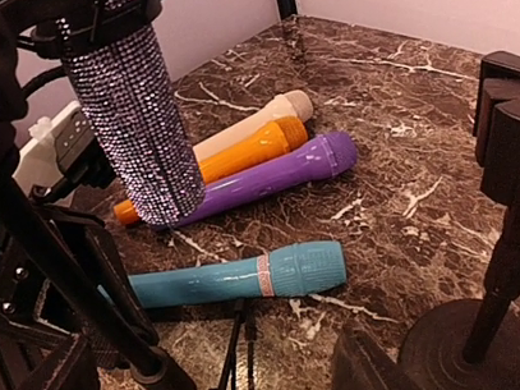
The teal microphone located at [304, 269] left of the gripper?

no

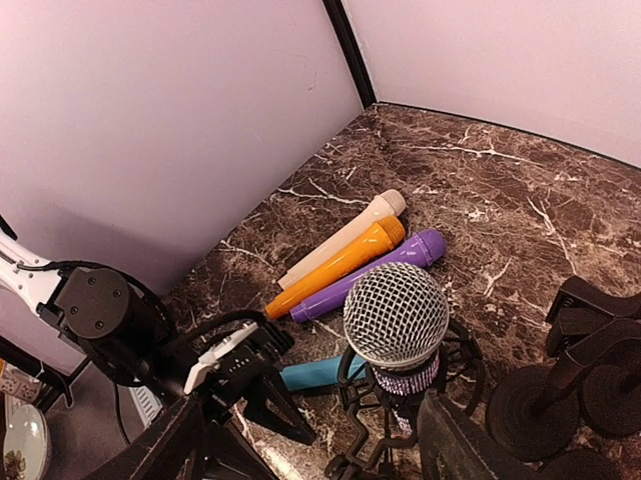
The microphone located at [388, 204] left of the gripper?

no

